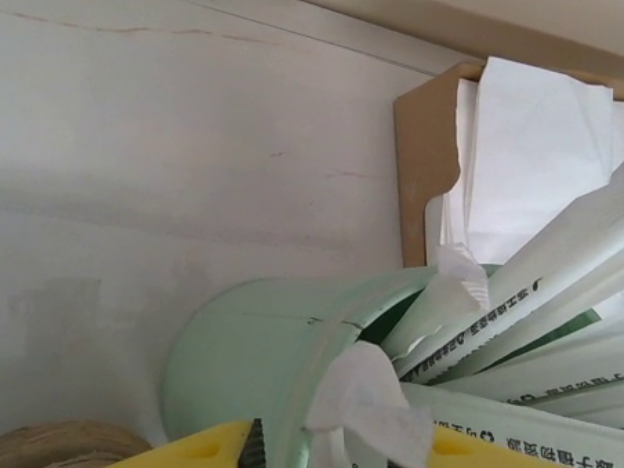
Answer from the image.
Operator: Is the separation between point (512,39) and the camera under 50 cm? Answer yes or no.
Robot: Yes.
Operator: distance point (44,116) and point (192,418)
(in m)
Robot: 0.144 m.
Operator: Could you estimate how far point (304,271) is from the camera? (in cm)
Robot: 27.7 cm.
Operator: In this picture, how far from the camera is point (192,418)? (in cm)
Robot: 19.0 cm.
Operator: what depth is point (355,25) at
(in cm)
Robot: 30.8 cm.
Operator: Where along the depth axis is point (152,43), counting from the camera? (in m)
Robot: 0.258 m.
